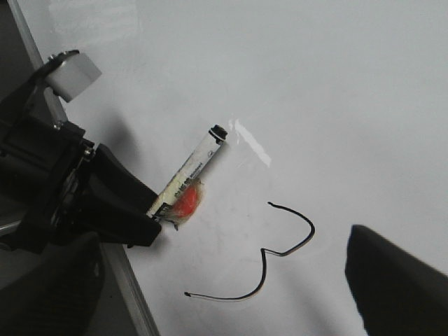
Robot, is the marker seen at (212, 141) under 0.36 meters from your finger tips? Yes.
